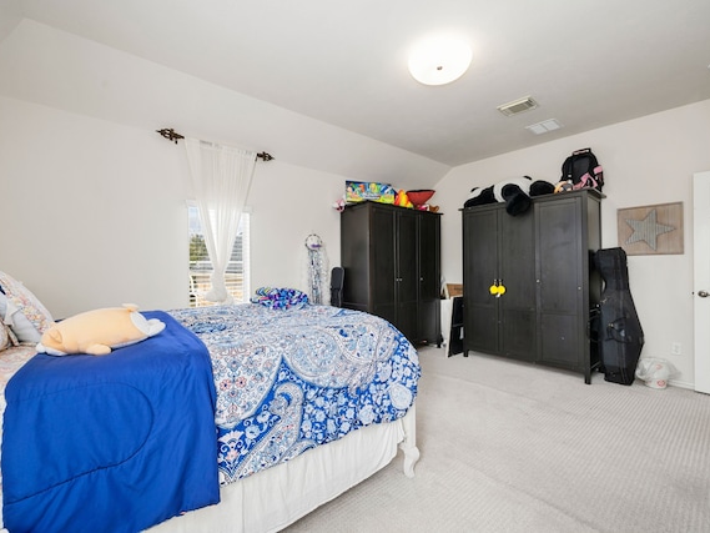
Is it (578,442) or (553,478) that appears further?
(578,442)

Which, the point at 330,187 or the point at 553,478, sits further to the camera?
the point at 330,187

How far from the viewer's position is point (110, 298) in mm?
2871

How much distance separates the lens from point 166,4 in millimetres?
1931

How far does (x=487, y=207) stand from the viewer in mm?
4011

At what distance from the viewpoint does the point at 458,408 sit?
2.74 meters

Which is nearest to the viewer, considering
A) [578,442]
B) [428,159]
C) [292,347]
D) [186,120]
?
[292,347]

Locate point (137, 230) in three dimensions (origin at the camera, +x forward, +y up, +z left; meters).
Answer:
(3.00, 0.32, 1.92)

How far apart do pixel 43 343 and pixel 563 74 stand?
11.8ft

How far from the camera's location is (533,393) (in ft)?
9.88

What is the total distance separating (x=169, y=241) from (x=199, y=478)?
250cm

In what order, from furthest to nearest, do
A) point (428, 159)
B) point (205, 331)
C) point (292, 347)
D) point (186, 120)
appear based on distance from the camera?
point (428, 159), point (186, 120), point (205, 331), point (292, 347)

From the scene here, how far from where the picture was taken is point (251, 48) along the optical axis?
2.30 m

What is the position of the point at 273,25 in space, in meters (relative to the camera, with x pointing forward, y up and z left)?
(2.08, 1.51, 0.50)

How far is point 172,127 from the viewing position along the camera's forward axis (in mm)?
3037

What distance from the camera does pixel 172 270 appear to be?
125 inches

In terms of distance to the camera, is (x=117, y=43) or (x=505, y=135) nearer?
(x=117, y=43)

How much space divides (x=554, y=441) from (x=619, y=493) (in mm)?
517

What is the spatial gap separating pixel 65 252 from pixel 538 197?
443 centimetres

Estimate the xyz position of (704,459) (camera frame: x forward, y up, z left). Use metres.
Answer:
(1.93, -1.18, -2.14)

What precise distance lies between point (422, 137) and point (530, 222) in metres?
1.59

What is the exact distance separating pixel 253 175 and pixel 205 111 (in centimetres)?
78

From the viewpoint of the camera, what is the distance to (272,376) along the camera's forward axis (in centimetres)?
143
